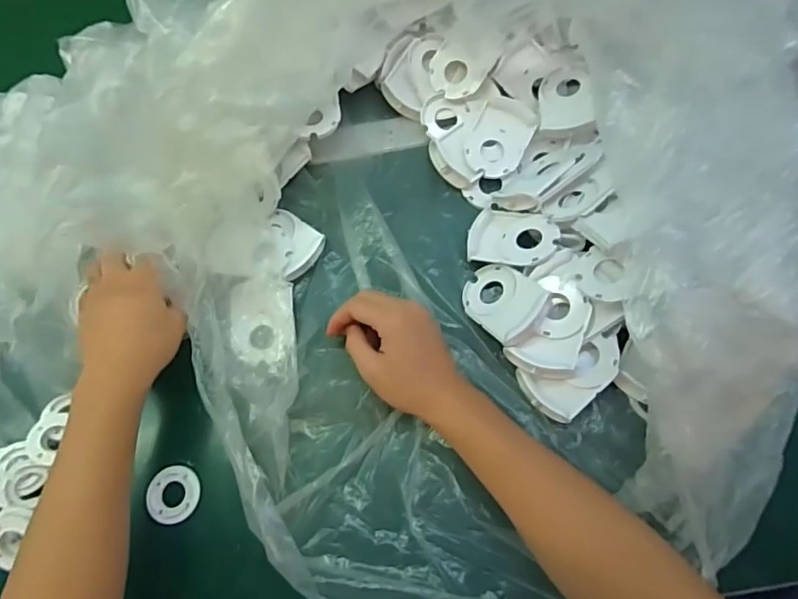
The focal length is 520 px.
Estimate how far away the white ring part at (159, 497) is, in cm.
43.7
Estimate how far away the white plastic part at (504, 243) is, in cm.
47.9
